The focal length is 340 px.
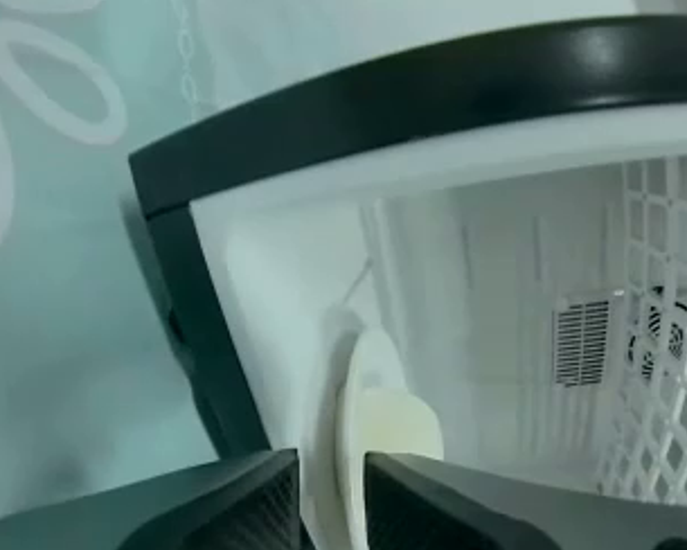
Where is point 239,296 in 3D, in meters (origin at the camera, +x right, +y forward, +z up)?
(-0.032, 0.101, -0.007)

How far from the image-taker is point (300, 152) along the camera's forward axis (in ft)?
0.255

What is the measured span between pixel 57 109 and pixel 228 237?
0.262 feet

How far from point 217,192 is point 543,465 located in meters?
0.411

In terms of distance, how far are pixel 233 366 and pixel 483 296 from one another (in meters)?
0.229

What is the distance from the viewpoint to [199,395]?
0.139 metres

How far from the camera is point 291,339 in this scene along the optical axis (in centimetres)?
12.5

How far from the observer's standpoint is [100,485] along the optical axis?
0.087 m

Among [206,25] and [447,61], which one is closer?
[447,61]

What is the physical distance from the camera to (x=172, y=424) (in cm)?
12.2

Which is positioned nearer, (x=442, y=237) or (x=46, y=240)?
(x=46, y=240)

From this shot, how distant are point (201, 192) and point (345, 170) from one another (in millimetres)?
41

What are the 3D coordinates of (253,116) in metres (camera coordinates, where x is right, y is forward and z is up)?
(-0.022, 0.078, 0.040)

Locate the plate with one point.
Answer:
(352, 402)

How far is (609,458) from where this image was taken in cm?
26.7

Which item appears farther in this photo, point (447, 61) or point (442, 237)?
point (442, 237)

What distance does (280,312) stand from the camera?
0.114 meters

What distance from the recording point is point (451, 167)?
73 mm
